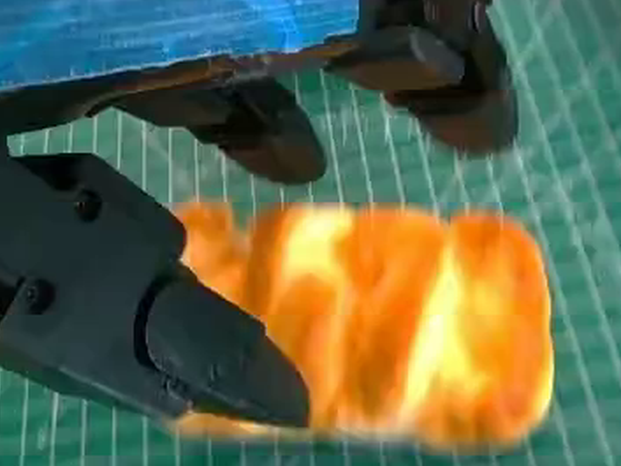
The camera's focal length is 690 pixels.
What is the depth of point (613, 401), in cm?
18.2
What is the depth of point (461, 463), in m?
0.181
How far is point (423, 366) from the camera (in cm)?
15.1
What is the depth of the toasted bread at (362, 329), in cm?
16.4
